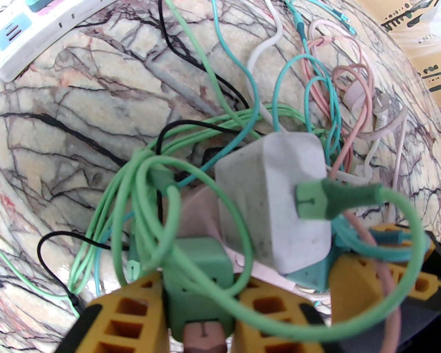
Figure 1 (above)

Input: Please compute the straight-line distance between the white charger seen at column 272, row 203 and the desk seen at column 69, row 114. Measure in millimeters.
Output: Roughly 147 mm in a straight line.
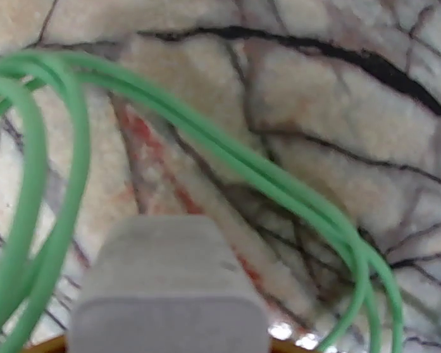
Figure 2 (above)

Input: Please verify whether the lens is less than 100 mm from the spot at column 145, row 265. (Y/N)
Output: Y.
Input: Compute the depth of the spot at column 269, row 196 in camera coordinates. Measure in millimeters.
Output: Close to 123 mm.
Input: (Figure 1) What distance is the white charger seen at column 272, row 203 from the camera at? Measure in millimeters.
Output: Close to 78 mm.
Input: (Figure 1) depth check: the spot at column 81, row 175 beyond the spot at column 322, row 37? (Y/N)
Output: N.
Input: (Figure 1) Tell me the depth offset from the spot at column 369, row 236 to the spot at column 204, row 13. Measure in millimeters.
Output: About 103 mm further away.
